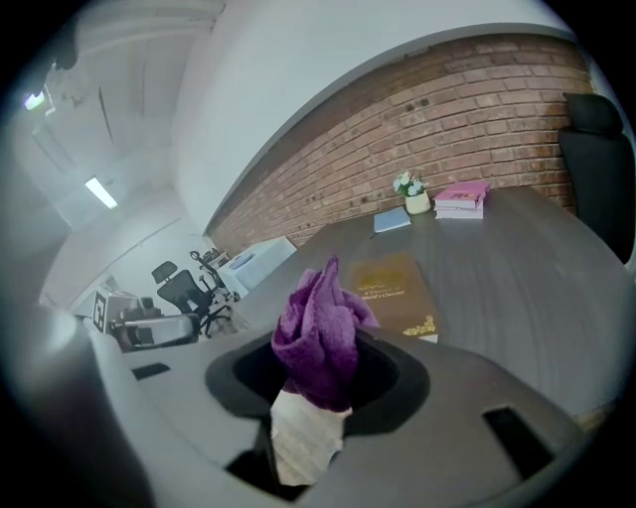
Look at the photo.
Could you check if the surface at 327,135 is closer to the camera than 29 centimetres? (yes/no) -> no
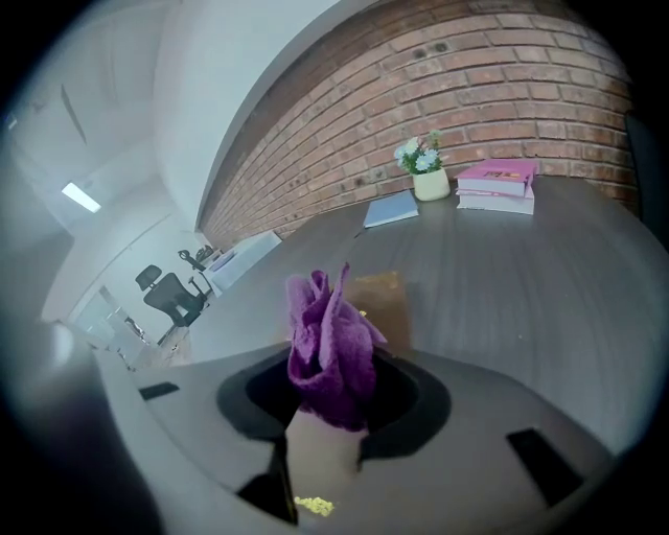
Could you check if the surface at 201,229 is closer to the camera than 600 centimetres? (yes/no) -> yes
